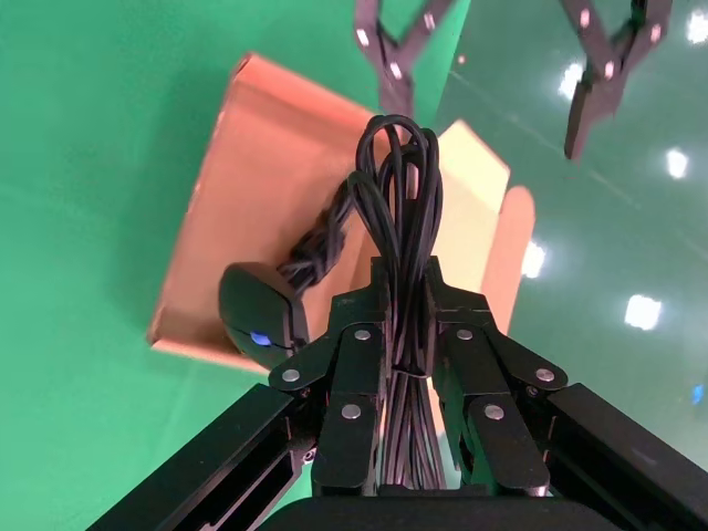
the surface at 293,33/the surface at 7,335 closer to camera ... surface at 7,335
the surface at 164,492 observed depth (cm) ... 7.6
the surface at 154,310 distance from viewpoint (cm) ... 40.3
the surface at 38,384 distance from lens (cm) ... 36.9
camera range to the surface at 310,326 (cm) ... 46.1
